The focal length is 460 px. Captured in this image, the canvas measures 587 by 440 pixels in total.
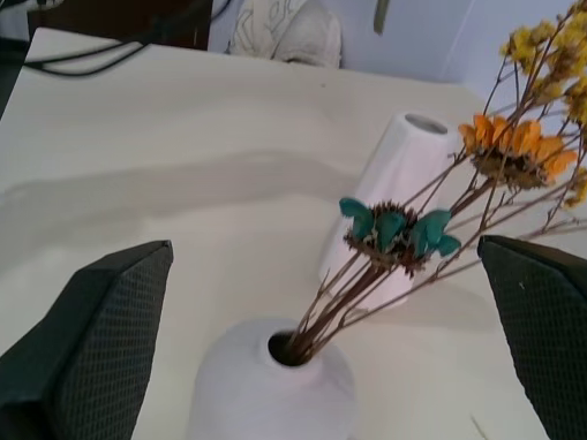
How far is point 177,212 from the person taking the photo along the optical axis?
40.8cm

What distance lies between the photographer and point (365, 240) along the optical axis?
0.15 metres

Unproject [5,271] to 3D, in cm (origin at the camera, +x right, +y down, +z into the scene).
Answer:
(-20.1, 3.6, 31.5)

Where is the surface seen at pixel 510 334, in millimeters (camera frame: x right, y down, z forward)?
(44, 23, 91)

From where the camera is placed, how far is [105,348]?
0.07 metres

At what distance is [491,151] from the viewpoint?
15.7cm

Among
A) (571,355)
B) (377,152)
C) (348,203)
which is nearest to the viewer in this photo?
(571,355)

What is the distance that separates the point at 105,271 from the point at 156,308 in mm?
20

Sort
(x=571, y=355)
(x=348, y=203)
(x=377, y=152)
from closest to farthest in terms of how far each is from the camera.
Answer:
(x=571, y=355) → (x=348, y=203) → (x=377, y=152)

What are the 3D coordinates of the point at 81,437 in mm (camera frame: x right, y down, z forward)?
(-29, 30, 61)

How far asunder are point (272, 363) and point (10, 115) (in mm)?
438

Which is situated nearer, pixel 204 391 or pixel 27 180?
pixel 204 391

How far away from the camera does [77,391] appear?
60 millimetres

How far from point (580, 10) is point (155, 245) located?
0.13m

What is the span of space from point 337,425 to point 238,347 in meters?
0.05

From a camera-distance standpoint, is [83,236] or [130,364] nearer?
[130,364]

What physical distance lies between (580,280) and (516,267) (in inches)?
0.63

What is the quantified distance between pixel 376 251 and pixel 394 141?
171 millimetres

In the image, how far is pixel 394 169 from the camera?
0.31m

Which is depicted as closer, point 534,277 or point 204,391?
point 534,277

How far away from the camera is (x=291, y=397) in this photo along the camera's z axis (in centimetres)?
18.2

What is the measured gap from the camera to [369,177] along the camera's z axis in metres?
0.32

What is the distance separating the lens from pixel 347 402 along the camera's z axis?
200mm
